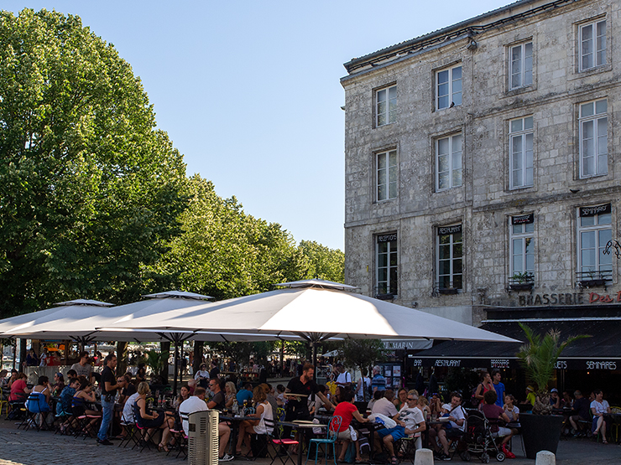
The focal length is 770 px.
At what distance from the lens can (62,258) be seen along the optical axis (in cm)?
2422

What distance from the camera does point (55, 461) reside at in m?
11.7

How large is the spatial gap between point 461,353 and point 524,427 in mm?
8062

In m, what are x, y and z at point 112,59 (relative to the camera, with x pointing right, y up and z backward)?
(-7.19, 6.32, -28.23)

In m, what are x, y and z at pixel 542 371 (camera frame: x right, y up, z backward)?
(4.89, -2.94, -16.31)

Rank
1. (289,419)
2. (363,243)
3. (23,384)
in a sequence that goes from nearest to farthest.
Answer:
(289,419)
(23,384)
(363,243)

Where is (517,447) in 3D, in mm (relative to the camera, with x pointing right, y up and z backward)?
(4351, -4538, -16209)

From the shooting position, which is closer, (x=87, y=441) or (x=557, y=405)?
(x=87, y=441)

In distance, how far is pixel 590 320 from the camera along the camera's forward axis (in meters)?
20.8

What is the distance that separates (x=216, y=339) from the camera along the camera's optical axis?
20380mm

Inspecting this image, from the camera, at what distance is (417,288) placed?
2606 centimetres

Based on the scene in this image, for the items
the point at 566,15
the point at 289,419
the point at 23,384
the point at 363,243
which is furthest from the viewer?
the point at 363,243

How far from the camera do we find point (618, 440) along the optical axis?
58.7ft

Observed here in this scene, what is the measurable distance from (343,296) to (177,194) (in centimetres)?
1571

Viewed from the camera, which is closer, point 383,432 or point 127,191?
point 383,432

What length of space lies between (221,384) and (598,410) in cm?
907

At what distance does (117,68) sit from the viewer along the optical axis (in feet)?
90.7

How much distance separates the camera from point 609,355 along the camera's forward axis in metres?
18.2

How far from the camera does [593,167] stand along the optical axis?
72.2 feet

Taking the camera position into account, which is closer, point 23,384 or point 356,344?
point 23,384

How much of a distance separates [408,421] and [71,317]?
860cm

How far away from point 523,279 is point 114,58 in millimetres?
16498

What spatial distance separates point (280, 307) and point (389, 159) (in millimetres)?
16152
